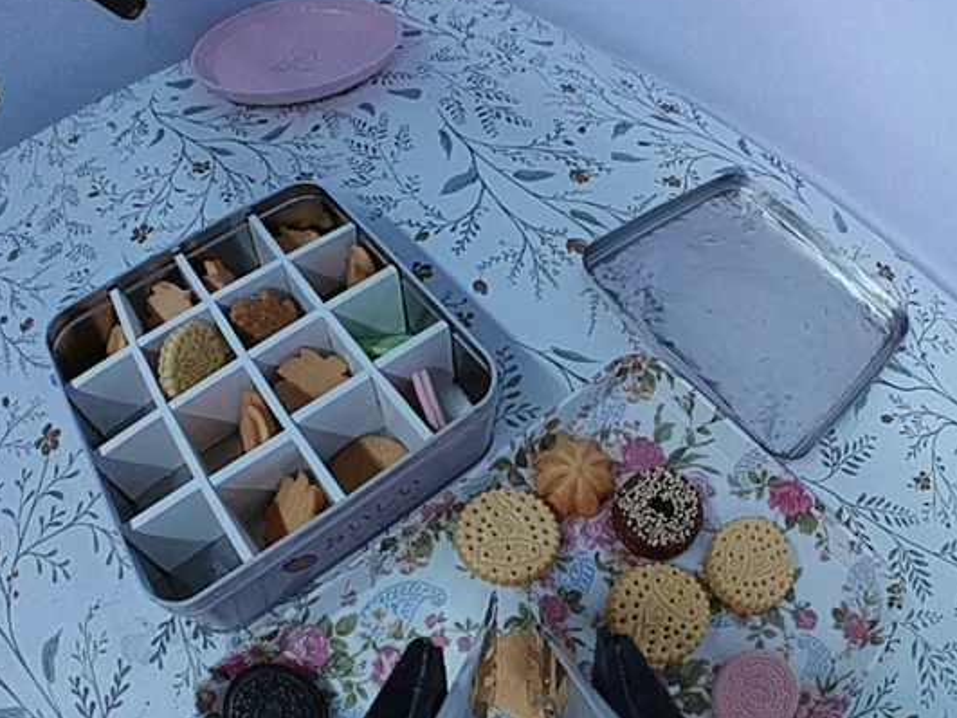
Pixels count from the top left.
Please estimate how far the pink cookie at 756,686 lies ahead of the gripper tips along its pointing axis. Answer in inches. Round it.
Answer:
In the pointing direction, the distance still to close between the jaws and the pink cookie at 756,686 is 3 inches.
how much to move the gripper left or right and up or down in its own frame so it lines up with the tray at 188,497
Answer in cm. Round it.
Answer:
In gripper coordinates, pointing the fingers straight at the tray at 188,497 calls for a shift of 14 centimetres to the left and 7 centimetres down.
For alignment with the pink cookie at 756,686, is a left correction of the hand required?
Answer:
No.
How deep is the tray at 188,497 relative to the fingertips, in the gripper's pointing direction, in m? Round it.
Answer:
Moving straight along its axis, the tool tip reaches the level of the tray at 188,497 after 0.12 metres.
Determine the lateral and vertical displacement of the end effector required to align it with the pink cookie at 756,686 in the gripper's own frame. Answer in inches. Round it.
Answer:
In the gripper's own frame, pointing the fingers straight at the pink cookie at 756,686 calls for a shift of 4 inches to the right and 6 inches down.
